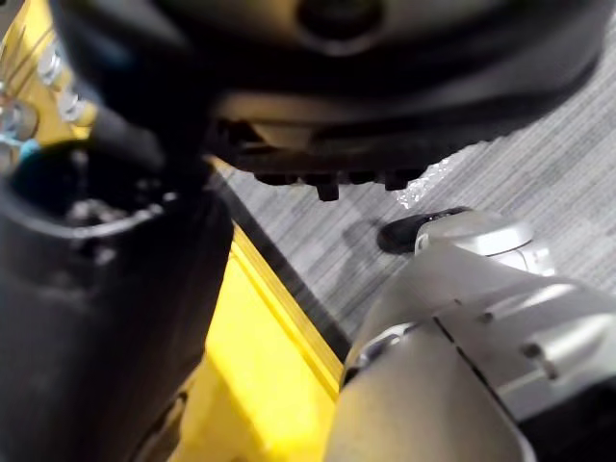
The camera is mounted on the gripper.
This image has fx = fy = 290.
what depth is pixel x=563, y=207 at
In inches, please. ~20.0 inches
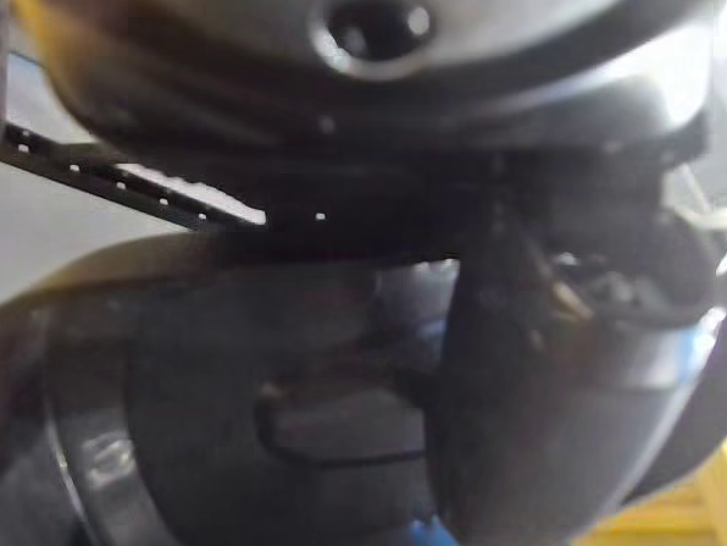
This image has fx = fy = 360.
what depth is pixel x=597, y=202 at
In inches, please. ~1.7 inches
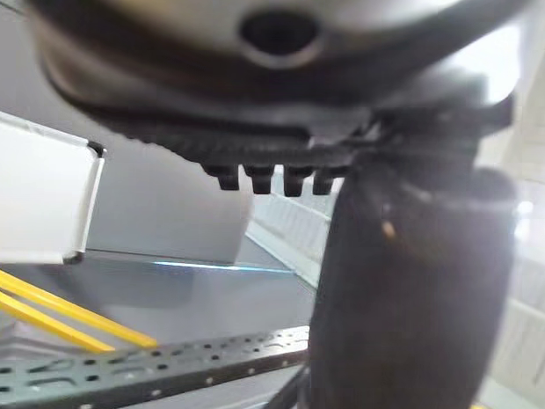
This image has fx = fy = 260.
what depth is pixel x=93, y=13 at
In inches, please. ~1.7 inches
